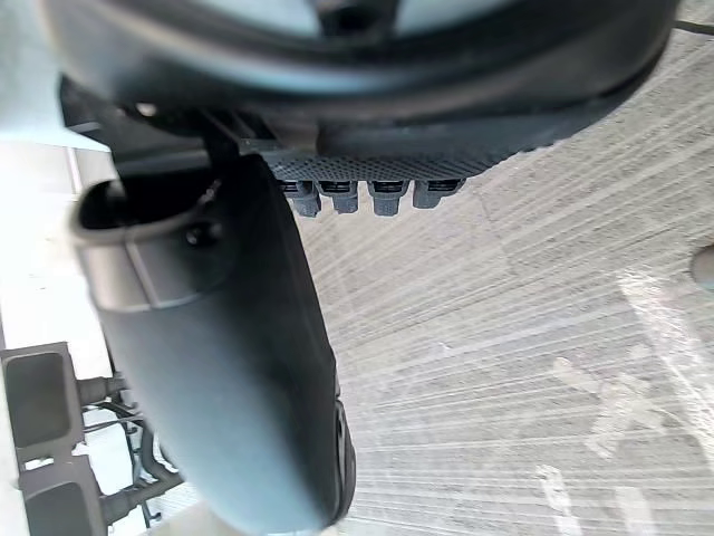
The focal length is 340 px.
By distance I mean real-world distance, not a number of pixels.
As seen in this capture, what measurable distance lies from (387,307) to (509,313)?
0.285 metres

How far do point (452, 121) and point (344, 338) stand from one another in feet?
2.990

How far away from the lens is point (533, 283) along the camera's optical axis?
0.593 meters

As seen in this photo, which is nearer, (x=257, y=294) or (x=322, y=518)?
(x=257, y=294)

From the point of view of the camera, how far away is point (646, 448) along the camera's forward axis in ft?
1.676

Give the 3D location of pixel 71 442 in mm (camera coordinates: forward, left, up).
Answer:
(819, 713, -414)

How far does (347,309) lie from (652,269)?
0.640 meters

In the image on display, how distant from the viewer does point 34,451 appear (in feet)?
2.490

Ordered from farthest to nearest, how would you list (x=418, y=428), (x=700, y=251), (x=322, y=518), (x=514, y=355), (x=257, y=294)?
1. (x=418, y=428)
2. (x=514, y=355)
3. (x=700, y=251)
4. (x=322, y=518)
5. (x=257, y=294)

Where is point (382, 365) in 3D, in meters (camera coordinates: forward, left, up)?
(0.853, -0.051, -0.232)

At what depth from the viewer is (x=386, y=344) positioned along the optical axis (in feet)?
2.739

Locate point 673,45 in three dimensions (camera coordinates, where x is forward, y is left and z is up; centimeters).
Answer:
(42.8, -41.3, 30.4)

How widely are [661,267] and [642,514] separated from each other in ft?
1.289

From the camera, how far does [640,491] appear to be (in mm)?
519

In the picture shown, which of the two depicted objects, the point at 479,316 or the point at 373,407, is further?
the point at 373,407

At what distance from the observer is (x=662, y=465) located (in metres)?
0.498

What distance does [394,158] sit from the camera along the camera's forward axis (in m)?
0.066

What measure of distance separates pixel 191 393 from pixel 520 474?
77.8 centimetres

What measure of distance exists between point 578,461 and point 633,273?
33.7 cm

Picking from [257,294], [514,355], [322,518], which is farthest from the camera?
[514,355]

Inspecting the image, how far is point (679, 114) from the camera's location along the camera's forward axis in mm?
436

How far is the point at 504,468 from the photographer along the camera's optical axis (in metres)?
0.668

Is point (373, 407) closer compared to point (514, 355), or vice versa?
point (514, 355)
